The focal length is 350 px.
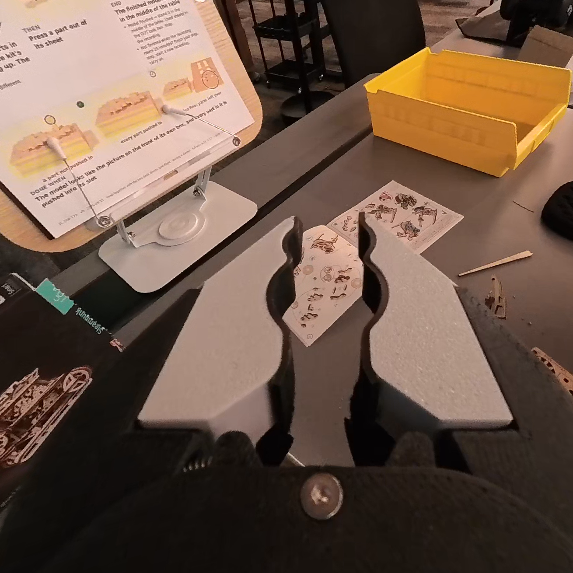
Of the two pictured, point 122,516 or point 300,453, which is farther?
point 300,453

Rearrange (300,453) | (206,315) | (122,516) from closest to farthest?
(122,516) → (206,315) → (300,453)

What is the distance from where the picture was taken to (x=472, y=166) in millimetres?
541

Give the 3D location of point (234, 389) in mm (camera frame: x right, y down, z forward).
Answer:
(-10, 20, 74)

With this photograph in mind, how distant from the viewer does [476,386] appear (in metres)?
0.067

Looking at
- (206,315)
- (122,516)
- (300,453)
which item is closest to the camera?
(122,516)

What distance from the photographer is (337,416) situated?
14.40 inches

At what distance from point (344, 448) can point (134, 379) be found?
1.023ft

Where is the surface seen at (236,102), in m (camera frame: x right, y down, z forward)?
(-0.066, -0.255, 0.473)

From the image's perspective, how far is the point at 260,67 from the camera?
9.545 ft

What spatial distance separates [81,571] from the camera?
0.169 ft

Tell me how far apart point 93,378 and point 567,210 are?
2.005 ft

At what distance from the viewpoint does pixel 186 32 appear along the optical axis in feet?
1.375

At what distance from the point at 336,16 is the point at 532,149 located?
2.341 ft

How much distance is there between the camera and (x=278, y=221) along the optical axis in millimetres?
566

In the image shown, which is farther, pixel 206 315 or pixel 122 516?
pixel 206 315

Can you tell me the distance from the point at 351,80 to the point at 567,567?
116.2cm

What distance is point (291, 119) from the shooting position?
212.4 centimetres

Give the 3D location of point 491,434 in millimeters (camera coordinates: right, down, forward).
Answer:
(36, 26, 60)

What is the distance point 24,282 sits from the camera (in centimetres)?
32.1

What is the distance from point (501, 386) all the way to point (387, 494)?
3.3 centimetres
